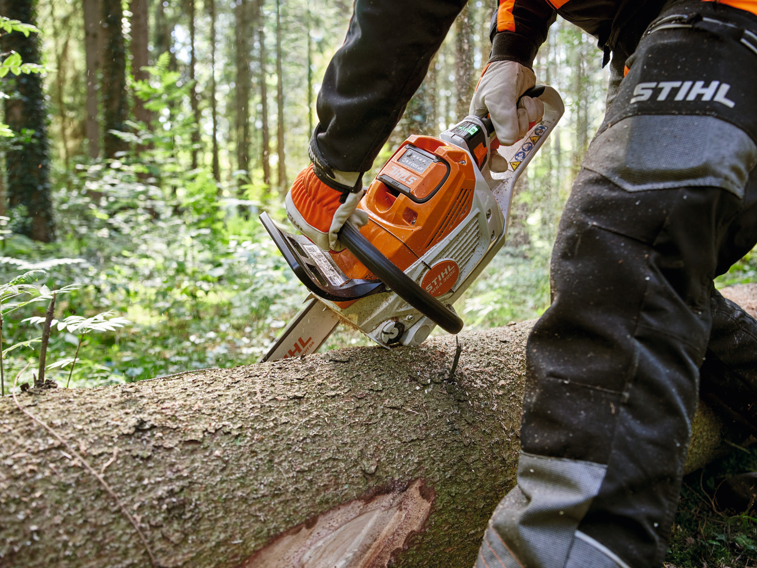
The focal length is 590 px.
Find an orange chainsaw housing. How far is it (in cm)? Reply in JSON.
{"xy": [416, 208], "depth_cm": 83.0}
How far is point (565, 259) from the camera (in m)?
0.57
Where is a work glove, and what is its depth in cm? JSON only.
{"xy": [325, 205], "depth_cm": 71.4}
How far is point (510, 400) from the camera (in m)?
0.80
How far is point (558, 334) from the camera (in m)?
0.56
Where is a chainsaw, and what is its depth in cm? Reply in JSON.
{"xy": [413, 238], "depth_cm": 83.0}
